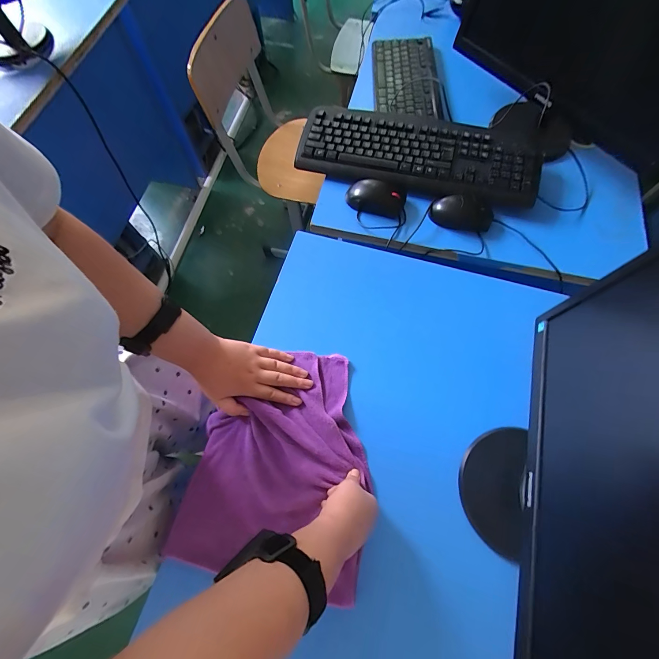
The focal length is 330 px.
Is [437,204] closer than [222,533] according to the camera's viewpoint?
No

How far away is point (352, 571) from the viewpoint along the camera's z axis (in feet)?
1.348

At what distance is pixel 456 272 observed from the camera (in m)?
0.574

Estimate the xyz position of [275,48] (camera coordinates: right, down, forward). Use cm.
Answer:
(-32.7, -171.3, 199.2)

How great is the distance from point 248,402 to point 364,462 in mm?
186

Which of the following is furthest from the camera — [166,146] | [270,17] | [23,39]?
[270,17]

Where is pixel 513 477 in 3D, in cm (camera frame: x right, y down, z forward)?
(25.2, 20.4, 44.8)

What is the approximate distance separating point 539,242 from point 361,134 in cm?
39.6

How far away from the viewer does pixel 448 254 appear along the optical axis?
0.586 meters

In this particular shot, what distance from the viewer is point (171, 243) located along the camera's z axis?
1512 mm

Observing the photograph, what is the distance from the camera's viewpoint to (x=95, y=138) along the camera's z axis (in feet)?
2.990

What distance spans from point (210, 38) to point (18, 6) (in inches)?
17.61

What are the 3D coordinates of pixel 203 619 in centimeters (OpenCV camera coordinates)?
(-8.7, 20.0, 22.5)

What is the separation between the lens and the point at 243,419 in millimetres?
485

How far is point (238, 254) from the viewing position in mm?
1473

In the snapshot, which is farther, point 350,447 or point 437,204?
point 437,204

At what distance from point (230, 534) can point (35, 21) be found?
129.5 cm

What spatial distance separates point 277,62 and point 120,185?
1613 millimetres

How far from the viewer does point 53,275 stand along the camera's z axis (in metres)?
0.205

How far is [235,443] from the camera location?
0.473 meters

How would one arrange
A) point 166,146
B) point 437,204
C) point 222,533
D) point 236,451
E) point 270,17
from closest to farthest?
point 222,533 → point 236,451 → point 437,204 → point 166,146 → point 270,17

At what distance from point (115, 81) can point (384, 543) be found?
155.1 centimetres

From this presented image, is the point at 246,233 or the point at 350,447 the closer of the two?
the point at 350,447
